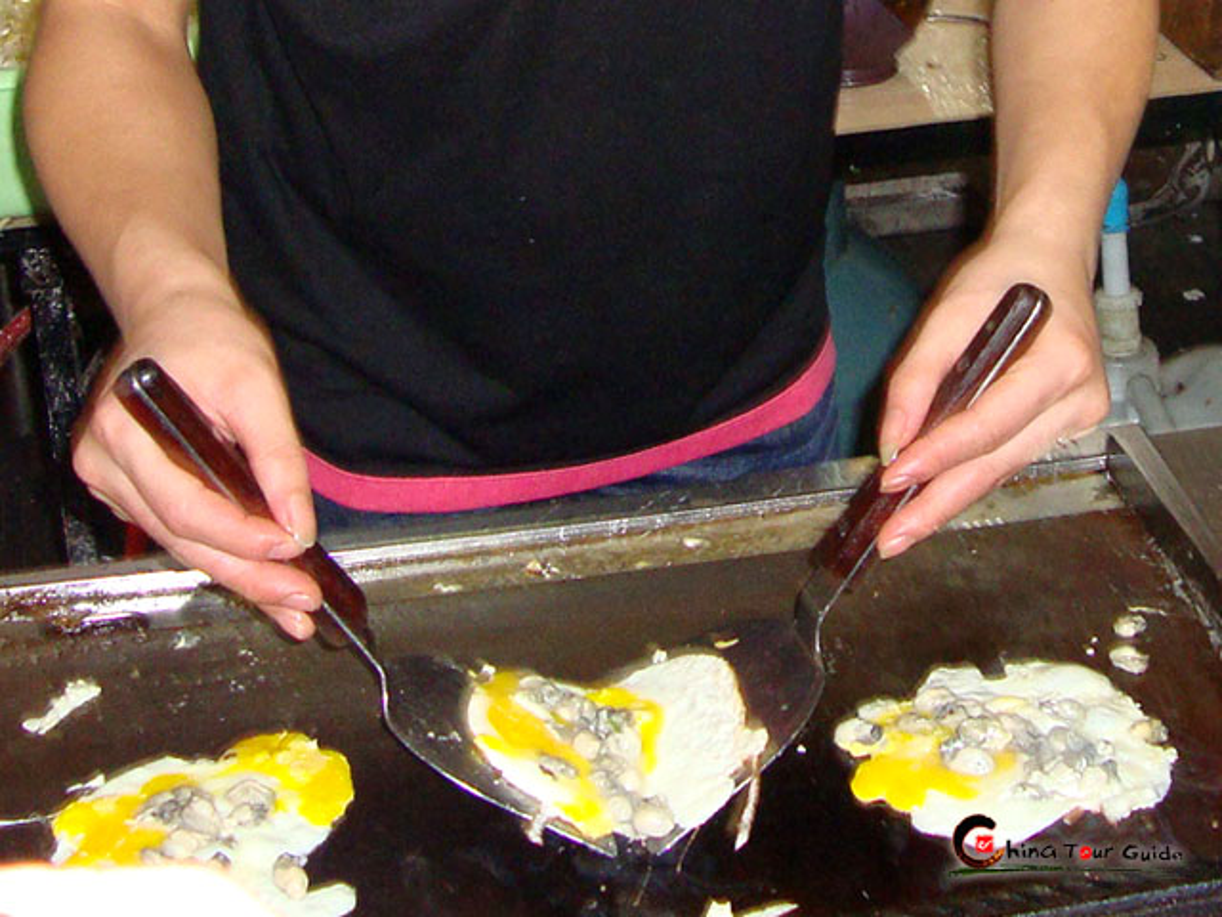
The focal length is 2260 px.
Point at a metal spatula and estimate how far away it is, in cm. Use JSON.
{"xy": [344, 604], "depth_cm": 110.1}
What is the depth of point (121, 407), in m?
1.03
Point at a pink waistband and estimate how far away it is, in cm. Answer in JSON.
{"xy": [573, 472], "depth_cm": 126.4}
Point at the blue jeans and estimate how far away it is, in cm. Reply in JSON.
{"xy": [688, 474], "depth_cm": 129.0}
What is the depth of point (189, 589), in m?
1.18
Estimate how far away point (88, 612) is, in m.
1.17
